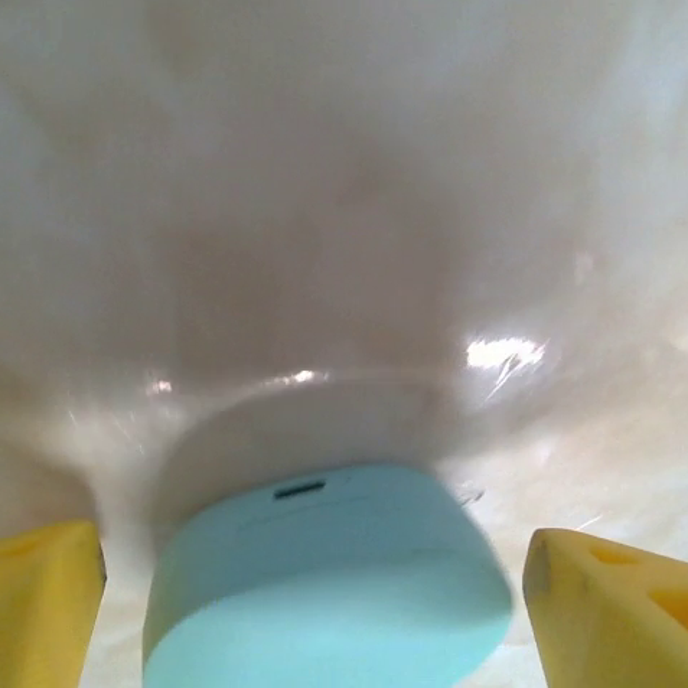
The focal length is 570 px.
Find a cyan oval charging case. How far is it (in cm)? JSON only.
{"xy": [344, 579], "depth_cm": 7.8}
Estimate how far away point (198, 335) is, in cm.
8.5
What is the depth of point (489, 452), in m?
0.11
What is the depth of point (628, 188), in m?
0.09
